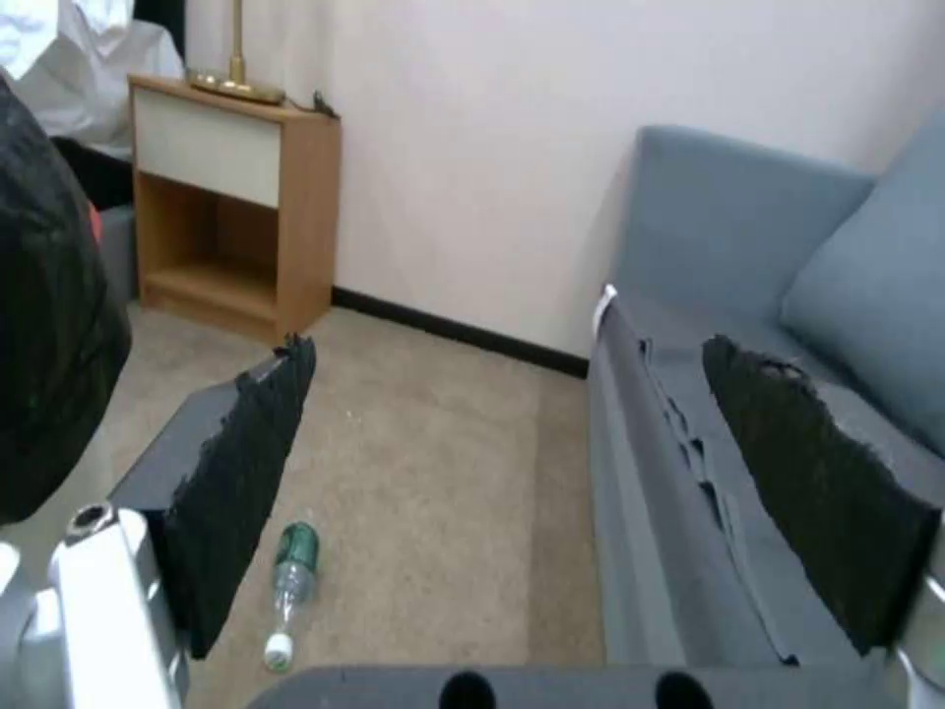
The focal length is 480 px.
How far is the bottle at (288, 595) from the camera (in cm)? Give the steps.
True size ≈ 4.8 cm
Opposite edges: (273, 594), (310, 598)
Apparent size = √((310 − 273)² + (598 − 594)²) = 37 px
Distance from the camera = focal length × true size / apparent size = 480 × 4.8 / 37 = 62.3 cm
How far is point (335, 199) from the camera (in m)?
1.429
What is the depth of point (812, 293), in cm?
100.2
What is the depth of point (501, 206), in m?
1.388
